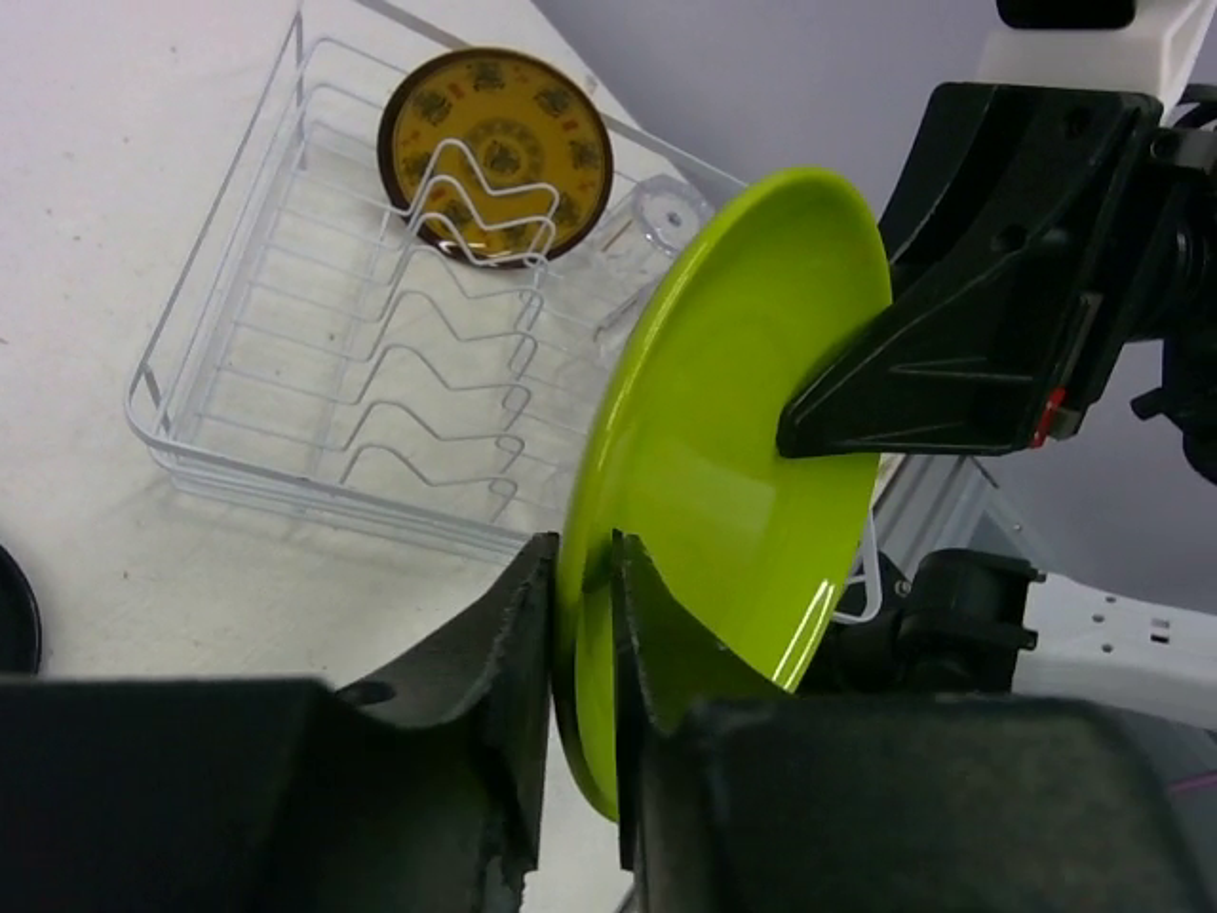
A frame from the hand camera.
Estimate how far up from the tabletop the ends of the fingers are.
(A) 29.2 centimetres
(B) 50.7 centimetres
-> A
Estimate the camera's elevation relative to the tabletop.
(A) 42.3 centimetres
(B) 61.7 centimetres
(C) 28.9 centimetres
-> A
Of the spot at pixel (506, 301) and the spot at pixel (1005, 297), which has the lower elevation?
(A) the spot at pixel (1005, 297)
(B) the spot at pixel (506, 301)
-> B
